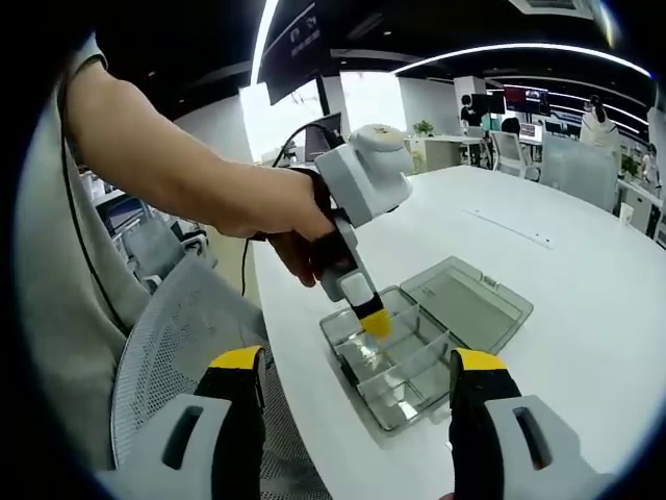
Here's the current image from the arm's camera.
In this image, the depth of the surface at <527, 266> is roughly 0.324 m.
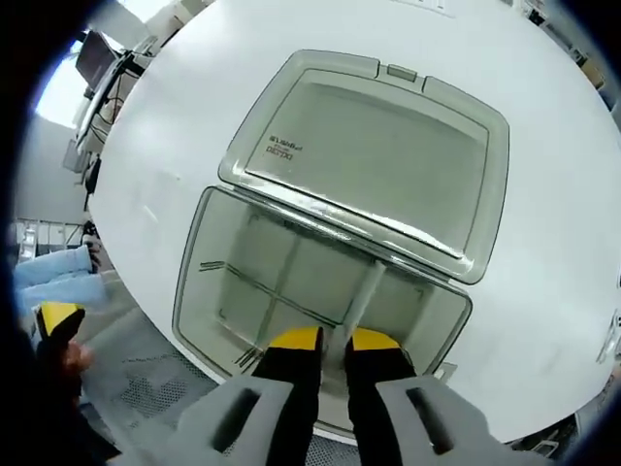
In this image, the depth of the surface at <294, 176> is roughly 0.114 m.
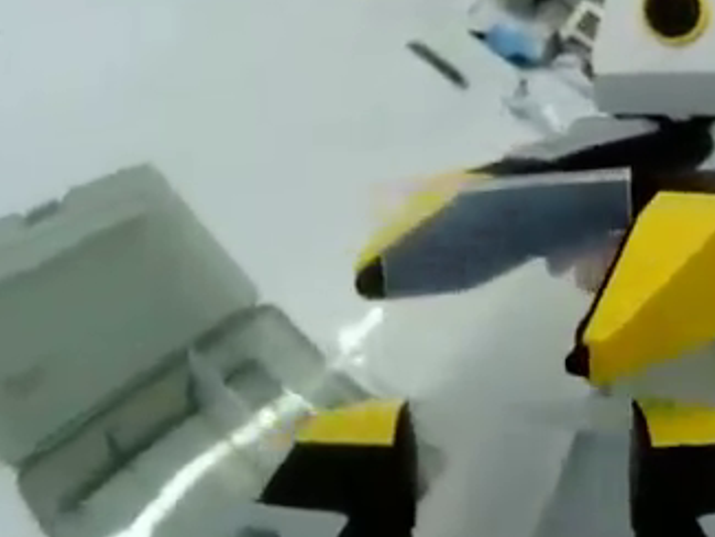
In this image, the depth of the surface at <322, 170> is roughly 0.398 m.
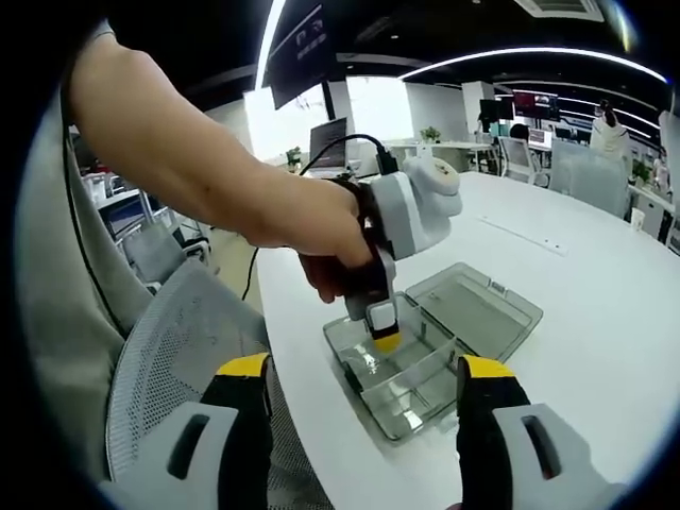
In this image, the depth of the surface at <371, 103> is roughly 4.034 m.
